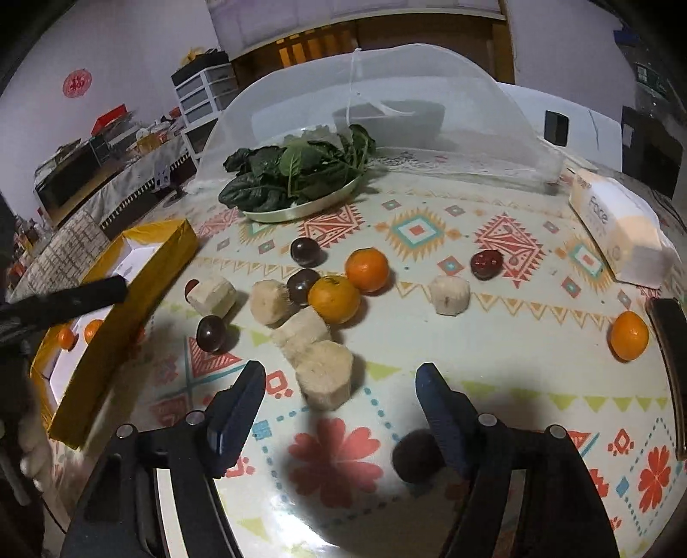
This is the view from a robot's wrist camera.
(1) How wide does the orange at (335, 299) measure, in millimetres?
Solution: 32
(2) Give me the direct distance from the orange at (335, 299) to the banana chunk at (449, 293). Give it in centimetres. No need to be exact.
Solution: 7
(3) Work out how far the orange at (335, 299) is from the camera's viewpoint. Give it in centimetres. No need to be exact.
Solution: 16
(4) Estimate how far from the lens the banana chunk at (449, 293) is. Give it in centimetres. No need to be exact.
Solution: 16
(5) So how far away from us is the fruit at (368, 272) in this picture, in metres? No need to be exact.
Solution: 0.18
